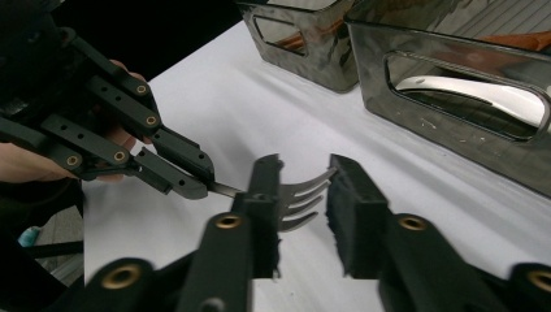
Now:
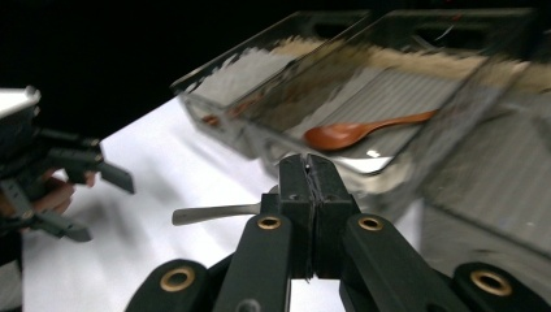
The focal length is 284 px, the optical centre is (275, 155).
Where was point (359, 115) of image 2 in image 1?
[512, 25]
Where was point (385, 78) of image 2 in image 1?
out of view
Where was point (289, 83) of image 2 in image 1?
out of view
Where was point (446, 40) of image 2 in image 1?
out of view
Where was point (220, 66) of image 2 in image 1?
out of view
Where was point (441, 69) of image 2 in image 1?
out of view
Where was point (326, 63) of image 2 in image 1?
out of view
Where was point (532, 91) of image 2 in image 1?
out of view
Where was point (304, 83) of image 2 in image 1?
out of view
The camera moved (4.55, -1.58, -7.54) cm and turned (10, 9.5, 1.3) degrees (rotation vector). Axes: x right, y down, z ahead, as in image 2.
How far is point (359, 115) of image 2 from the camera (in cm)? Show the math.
Same point in image 1: (512, 25)
Lens distortion: small
With the camera's turn undone = (512, 25) rotated by (-10, -9.5, -1.3) degrees = (429, 87)
Parallax in x = 429 − 359 = 70 px
Pixels from centre = 429 − 275 = 154 px
Depth = (focal length × move right − pixels from centre × move ahead) / parallax = (284 × 4.55 − 154 × (-7.54)) / 70 = (1292.2 − (-1161.16)) / 70 = 2453.36 / 70 = 35.0 cm
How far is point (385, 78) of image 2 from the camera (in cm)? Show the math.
Same point in image 1: out of view, so can't triangulate
Depth by eye ≈ 39.0 cm
